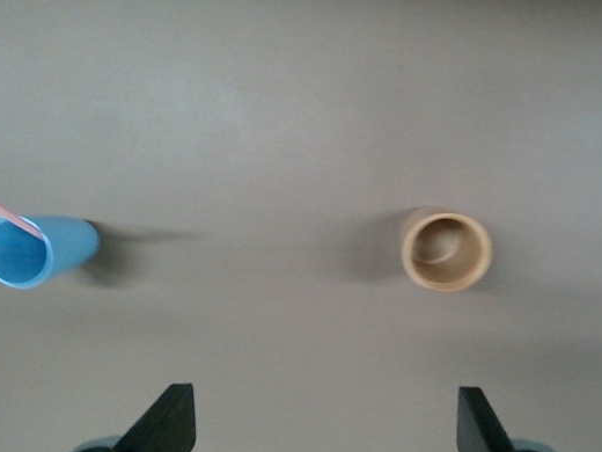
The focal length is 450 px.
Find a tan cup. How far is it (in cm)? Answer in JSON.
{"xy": [446, 246], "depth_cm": 55.3}
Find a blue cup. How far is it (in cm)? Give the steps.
Pixel: (22, 260)
Edges: (43, 217), (43, 282)
Span in the image = 282 - 217 = 65 px
Actual span: about 7.2 cm
Distance = focal length * actual span / span in the image = 450 * 7.2 / 65 = 49.8 cm
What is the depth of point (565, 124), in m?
0.544
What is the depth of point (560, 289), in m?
0.569
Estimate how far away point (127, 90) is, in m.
0.561
